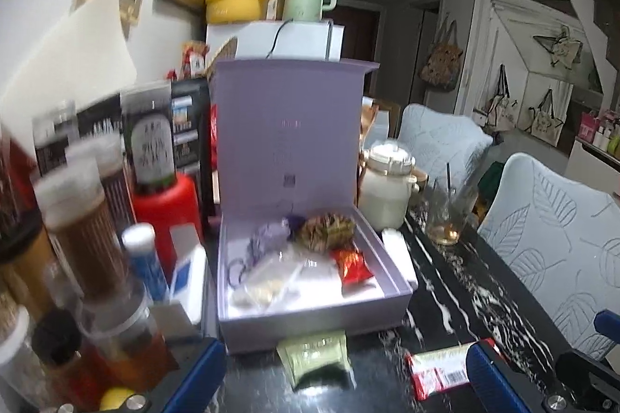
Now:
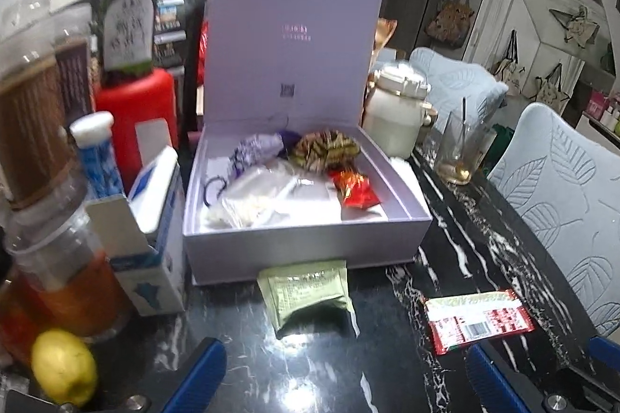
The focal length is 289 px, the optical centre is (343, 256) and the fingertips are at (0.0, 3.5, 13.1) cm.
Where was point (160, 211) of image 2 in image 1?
[201, 304]
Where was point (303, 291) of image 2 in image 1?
[312, 356]
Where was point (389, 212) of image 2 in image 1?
[381, 283]
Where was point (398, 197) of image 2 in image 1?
[387, 271]
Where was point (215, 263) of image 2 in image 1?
[243, 337]
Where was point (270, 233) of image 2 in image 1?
[285, 315]
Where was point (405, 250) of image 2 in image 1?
[394, 316]
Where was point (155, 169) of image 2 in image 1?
[191, 268]
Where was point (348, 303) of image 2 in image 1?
[346, 365]
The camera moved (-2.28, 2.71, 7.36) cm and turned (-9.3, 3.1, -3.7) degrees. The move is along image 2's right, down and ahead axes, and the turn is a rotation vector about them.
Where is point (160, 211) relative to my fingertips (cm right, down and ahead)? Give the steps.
Same point in image 1: (201, 304)
Lens distortion: too large to triangulate
Depth ~ 16.6 cm
Right of the camera ~ -12.4 cm
Down from the camera ~ -3.1 cm
From the fingertips = (right, down, depth) - fingertips = (-12.4, -3.1, 16.6) - (0.0, 3.5, 13.1) = (-12.4, -6.6, 3.5) cm
Would the fingertips close on that exact spot? no
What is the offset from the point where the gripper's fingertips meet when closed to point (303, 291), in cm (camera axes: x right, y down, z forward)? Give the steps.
Same point in image 1: (312, 356)
Lens distortion: too large to triangulate
Depth ~ 23.3 cm
Right of the camera = (x - centre x) * depth / focal length = (303 - 343) * 23.3 / 289 = -3.2 cm
Down from the camera = (y - centre y) * depth / focal length = (291 - 256) * 23.3 / 289 = 2.8 cm
From the fingertips = (right, down, depth) - fingertips = (-3.2, 2.8, 23.3) - (0.0, 3.5, 13.1) = (-3.2, -0.7, 10.2) cm
Would the fingertips close on that exact spot? no
